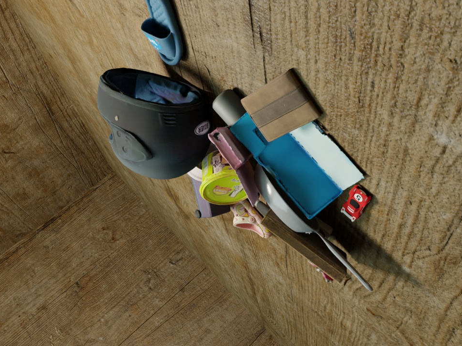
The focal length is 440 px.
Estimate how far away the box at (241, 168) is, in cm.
98.0
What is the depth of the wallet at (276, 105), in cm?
78.6
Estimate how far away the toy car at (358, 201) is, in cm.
83.9
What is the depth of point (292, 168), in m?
0.821
